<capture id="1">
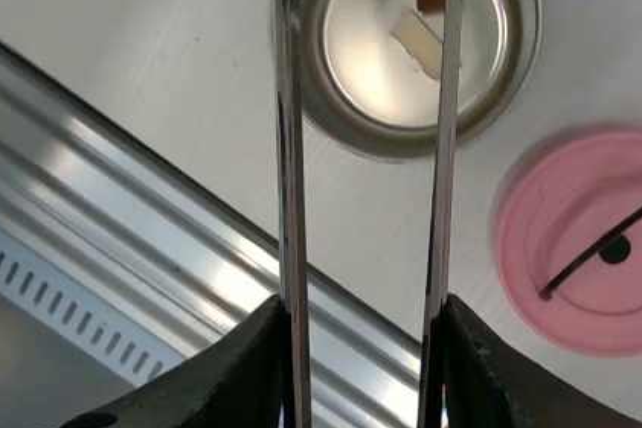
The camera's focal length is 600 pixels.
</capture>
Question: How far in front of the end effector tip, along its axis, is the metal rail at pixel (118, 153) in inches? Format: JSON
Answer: {"estimate_in": 6.9}

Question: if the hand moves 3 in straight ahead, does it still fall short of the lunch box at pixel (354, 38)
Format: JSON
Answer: {"estimate": true}

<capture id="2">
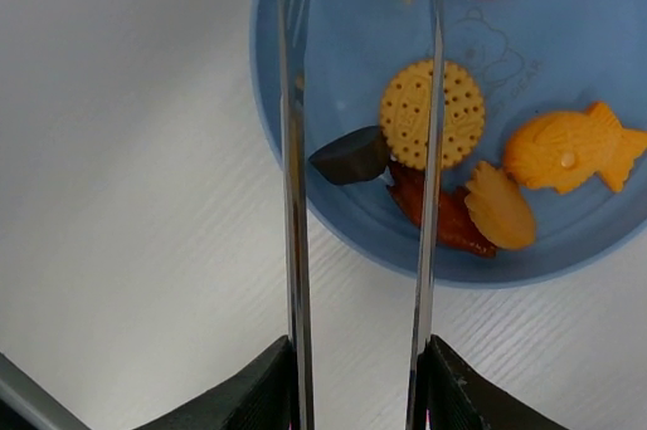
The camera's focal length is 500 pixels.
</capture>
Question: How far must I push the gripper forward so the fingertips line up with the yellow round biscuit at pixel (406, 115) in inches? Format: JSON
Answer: {"estimate_in": 4.5}

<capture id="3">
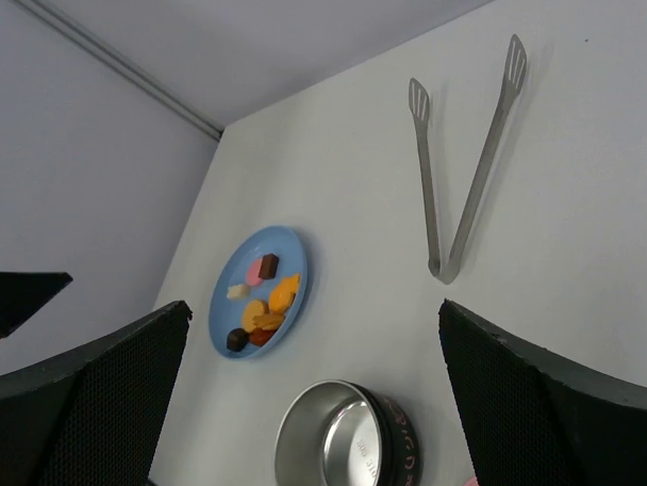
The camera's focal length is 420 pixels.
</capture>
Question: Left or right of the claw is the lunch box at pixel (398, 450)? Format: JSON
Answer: {"estimate": "right"}

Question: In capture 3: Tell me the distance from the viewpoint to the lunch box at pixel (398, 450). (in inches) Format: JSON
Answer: {"estimate_in": 13.0}

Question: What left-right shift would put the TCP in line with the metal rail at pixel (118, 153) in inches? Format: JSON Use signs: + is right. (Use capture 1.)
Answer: {"right_in": -5.9}

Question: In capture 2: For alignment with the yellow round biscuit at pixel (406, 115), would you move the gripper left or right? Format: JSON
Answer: {"estimate": "right"}

